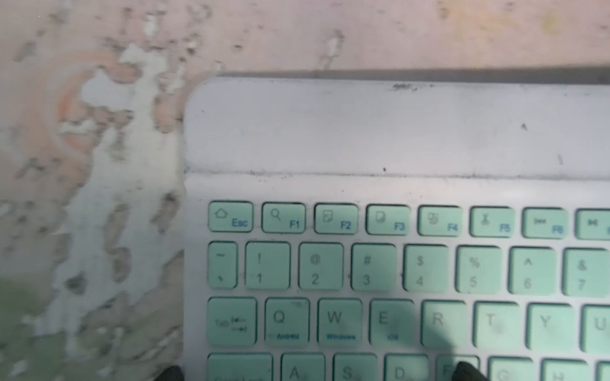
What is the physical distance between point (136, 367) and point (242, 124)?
3.13 inches

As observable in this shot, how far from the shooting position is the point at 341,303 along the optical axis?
0.285 ft

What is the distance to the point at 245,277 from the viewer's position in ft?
0.290

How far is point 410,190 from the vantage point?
8.8 centimetres

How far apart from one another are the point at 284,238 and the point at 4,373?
9.3cm

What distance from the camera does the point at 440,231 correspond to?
0.087 metres

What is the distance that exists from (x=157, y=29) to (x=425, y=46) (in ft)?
0.293

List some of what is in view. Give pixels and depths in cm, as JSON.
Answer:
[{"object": "green keypad", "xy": [452, 130], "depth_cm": 8.9}]

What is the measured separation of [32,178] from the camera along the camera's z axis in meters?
0.094

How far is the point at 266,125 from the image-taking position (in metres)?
0.092

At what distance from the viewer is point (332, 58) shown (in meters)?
0.100

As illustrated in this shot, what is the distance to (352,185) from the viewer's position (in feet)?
0.292

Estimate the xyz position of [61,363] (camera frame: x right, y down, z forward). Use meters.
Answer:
(-0.075, 0.050, 0.094)

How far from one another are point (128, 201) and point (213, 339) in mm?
48

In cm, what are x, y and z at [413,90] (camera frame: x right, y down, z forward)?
(3.5, -3.0, 9.2)
